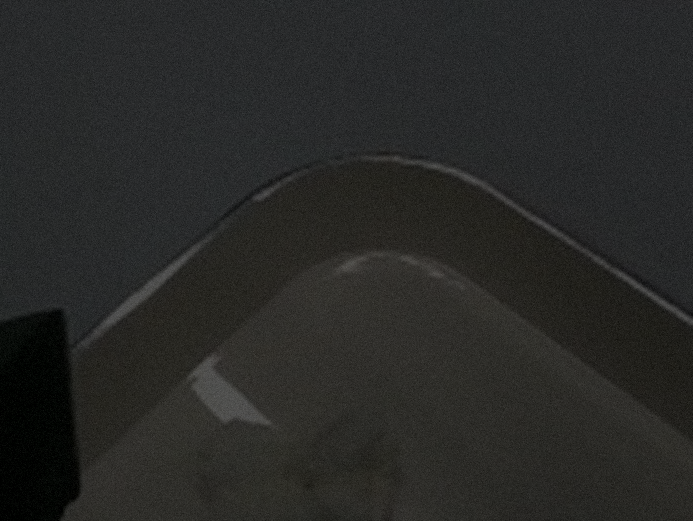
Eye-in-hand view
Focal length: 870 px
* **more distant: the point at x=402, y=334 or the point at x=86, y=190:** The point at x=86, y=190.
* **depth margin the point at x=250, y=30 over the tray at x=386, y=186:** 4.5 cm.
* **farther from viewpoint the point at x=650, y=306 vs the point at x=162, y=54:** The point at x=162, y=54.
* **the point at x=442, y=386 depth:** 14.0 cm.
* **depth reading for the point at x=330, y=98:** 17.8 cm.
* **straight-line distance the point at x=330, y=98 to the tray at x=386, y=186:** 4.0 cm.
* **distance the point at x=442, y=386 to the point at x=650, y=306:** 3.4 cm.
